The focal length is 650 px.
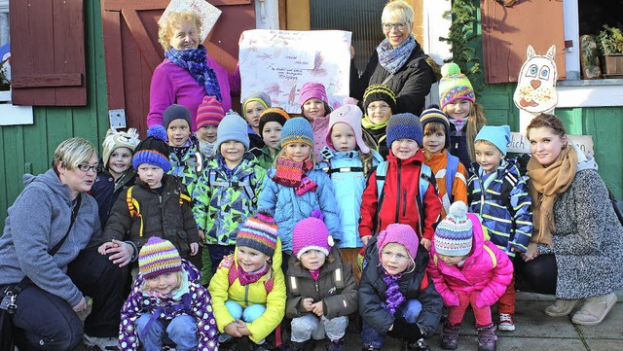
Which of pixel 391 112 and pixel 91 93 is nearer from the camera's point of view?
pixel 391 112

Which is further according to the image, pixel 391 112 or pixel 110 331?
pixel 391 112

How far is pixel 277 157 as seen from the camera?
4.07 metres

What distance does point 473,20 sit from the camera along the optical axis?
16.9 ft

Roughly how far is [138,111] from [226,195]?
5.84 feet

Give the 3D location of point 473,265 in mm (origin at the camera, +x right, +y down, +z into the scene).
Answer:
(906, 506, 3609)

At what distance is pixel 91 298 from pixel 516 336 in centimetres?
249

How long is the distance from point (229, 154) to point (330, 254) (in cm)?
97

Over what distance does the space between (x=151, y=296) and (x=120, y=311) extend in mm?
477

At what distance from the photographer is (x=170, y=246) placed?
3457 mm

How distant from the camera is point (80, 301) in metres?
3.54

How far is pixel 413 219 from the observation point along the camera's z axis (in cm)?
388

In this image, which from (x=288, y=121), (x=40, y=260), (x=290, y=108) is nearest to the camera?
(x=40, y=260)

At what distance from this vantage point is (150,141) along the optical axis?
13.0 ft

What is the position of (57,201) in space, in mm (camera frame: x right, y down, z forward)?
(-1402, 145, 3568)

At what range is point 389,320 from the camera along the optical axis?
3473 mm

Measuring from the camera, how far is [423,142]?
166 inches

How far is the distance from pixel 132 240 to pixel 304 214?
41.2 inches

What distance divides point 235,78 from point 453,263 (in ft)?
8.35

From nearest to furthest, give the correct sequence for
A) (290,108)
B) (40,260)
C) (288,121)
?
1. (40,260)
2. (288,121)
3. (290,108)

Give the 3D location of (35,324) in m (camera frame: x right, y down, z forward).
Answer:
(-1.45, 0.78, 3.40)

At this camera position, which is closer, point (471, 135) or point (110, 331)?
point (110, 331)

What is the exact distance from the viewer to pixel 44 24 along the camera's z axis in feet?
17.9
